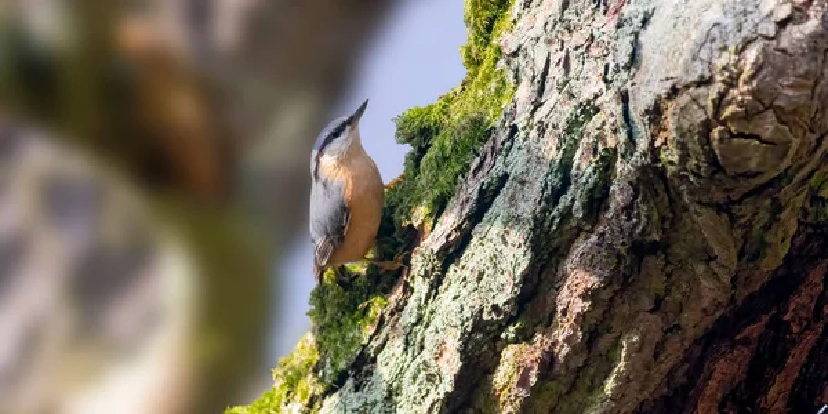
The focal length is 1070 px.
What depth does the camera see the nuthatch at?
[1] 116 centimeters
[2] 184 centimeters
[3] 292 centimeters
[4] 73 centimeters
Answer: 4
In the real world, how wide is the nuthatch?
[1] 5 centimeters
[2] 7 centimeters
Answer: 1
